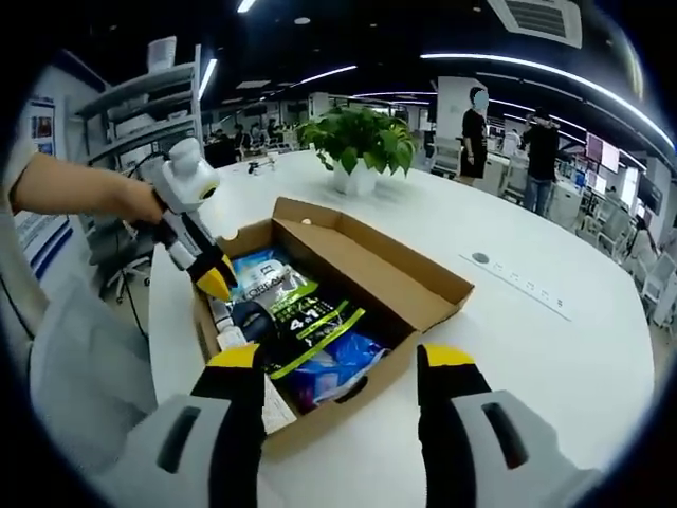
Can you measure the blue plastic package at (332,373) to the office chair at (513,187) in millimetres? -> Straight line: 3192 mm.
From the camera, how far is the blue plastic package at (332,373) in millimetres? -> About 164 mm from the camera.
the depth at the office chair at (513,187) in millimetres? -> I'd say 2183 mm.
